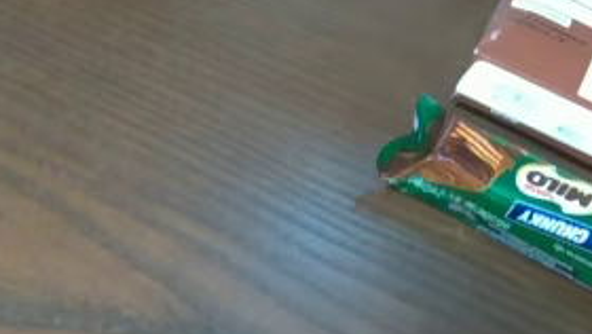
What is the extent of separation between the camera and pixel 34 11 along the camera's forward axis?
0.244m

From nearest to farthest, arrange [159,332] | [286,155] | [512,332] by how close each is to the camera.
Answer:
[159,332] < [512,332] < [286,155]

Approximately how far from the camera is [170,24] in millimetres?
254

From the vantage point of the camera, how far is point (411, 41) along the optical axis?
0.272 metres

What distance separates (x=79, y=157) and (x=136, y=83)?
0.119 ft

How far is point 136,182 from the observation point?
0.213 m

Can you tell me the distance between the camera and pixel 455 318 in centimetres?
20.9

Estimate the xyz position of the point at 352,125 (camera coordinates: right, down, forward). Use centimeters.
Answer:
(1.9, -1.4, 24.3)

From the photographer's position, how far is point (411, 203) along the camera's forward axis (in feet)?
0.752

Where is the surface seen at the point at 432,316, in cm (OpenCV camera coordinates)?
(4.0, 4.5, 20.8)

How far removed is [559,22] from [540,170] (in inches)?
2.54

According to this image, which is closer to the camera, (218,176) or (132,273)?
(132,273)

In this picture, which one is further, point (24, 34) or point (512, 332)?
point (24, 34)

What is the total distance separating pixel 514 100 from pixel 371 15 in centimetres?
6.9

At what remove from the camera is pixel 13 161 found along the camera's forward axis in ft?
0.682

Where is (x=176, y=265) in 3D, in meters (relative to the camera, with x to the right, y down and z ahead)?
(-0.036, 0.029, 0.200)

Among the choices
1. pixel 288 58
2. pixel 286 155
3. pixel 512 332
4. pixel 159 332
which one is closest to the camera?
pixel 159 332

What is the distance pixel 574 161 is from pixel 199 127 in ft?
0.420

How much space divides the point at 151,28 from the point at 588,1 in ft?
0.507

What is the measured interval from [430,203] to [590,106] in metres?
0.060

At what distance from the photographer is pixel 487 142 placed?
0.717ft

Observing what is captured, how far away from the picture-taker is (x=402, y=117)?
25.0 centimetres

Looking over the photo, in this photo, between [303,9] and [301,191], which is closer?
[301,191]
